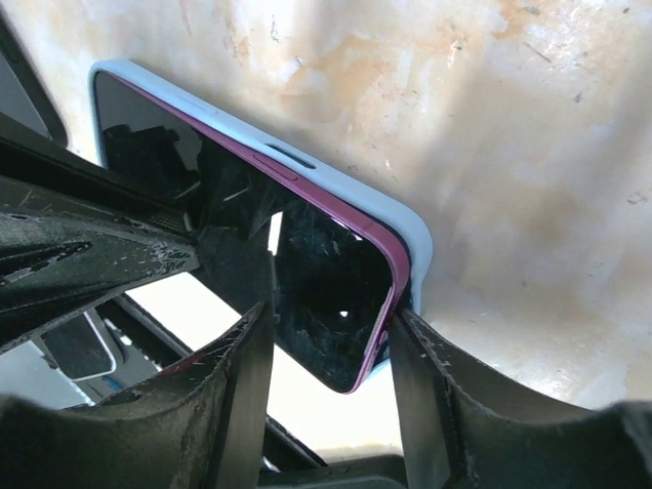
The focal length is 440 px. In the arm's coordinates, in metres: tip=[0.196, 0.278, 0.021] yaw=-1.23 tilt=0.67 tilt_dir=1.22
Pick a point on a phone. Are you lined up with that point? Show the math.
Phone: pixel (295, 250)
Going straight down, the gripper lands at: (333, 310)
Error right in the picture ≈ -0.012 m
Error up in the picture ≈ 0.021 m
Picture right, in the arm's axes = (cos(yaw), sin(yaw)) = (cos(-1.23), sin(-1.23)) = (0.334, -0.942)
Picture up, in the arm's axes = (-sin(yaw), cos(yaw)) = (0.942, 0.334)
Move = error right * picture right + error up * picture up = -0.012 * (0.334, -0.942) + 0.021 * (0.942, 0.334) = (0.016, 0.018) m
New position = tip + move = (0.196, 0.278) + (0.016, 0.018) = (0.212, 0.296) m
Length of the move = sqrt(0.016^2 + 0.018^2) = 0.024 m
Lined up (within 0.02 m)? 0.024 >= 0.02, so no
